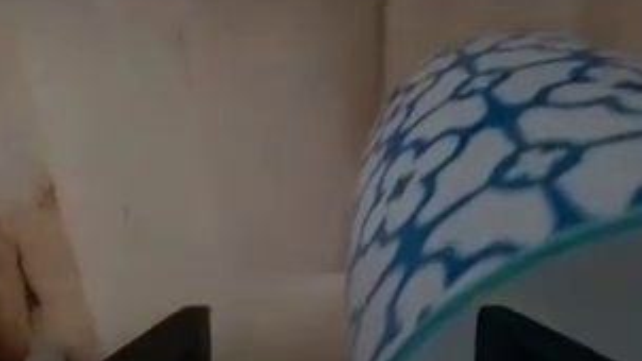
the point at 249,291 camera distance - 21.1 cm
the point at 181,75 distance from lens - 17.9 cm
the point at 458,3 distance from viewpoint - 17.4 cm
the point at 249,291 to the point at 330,43 dist - 8.1 cm
